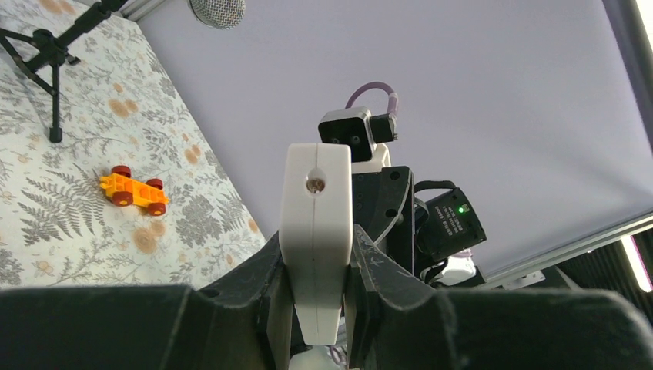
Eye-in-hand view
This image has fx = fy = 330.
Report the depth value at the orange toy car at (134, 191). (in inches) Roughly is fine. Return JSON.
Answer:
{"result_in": 21}
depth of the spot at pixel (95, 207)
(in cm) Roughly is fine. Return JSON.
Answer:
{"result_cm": 47}
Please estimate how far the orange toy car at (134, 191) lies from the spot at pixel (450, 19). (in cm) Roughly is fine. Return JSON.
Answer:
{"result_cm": 74}
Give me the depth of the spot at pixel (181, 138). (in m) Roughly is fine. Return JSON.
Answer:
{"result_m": 0.76}
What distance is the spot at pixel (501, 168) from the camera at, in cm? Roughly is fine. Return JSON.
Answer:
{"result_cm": 81}
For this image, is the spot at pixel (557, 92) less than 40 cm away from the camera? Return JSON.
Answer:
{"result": false}
